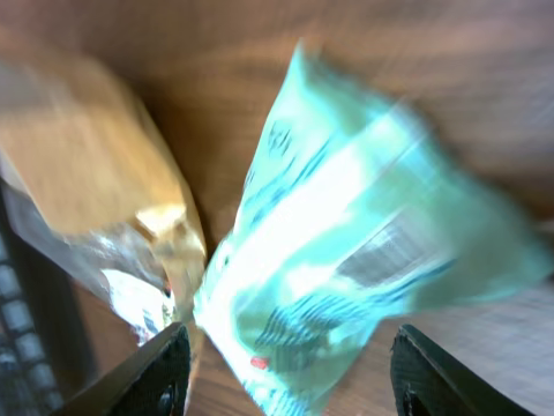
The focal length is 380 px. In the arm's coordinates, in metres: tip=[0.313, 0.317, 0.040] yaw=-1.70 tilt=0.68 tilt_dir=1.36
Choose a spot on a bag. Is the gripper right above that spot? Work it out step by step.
Bag: pixel (373, 237)
Spot straight below the gripper: (324, 312)
Gap right in the image ≈ 0.010 m
Gap up in the image ≈ 0.024 m
Image right, in the arm's axes = (cos(yaw), sin(yaw)) = (cos(-1.70), sin(-1.70)) = (-0.129, -0.992)
Image up, in the arm's axes = (-sin(yaw), cos(yaw)) = (0.992, -0.129)
Move = gap right × image right + gap up × image up = 0.010 × (-0.129, -0.992) + 0.024 × (0.992, -0.129) = (0.023, -0.013) m
Goal = tip + move = (0.313, 0.317) + (0.023, -0.013) = (0.336, 0.304) m
Distance to move = √(0.023² + (-0.013)²) = 0.026 m
Lined up (within 0.02 m)? 0.026 ≥ 0.02, so no
